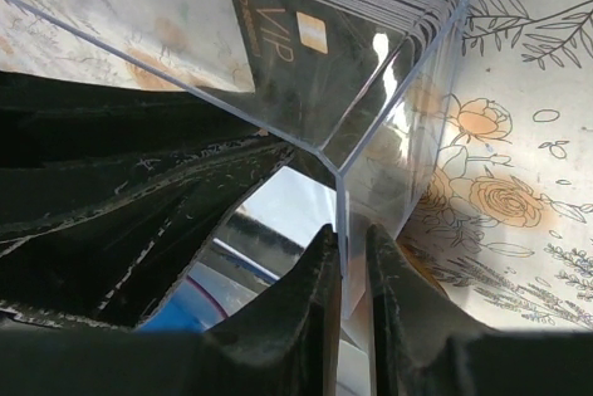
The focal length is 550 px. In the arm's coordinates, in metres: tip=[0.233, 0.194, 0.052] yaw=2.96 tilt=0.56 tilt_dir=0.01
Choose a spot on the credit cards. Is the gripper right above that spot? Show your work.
Credit cards: pixel (322, 63)
Where the gripper would land: (375, 198)
Offset right in the image ≈ -0.026 m
Offset up in the image ≈ 0.030 m
Image right, in the arm's axes = (cos(yaw), sin(yaw)) = (cos(2.96), sin(2.96)) = (-0.984, 0.181)
Image up, in the arm's axes = (-sin(yaw), cos(yaw)) = (-0.181, -0.984)
Move = offset right * image right + offset up * image up = -0.026 * (-0.984, 0.181) + 0.030 * (-0.181, -0.984) = (0.020, -0.034) m
New position = tip + move = (0.233, 0.194) + (0.020, -0.034) = (0.253, 0.160) m
Length of the move = sqrt(0.020^2 + (-0.034)^2) = 0.039 m
Lined up (within 0.02 m)? 0.039 >= 0.02, so no
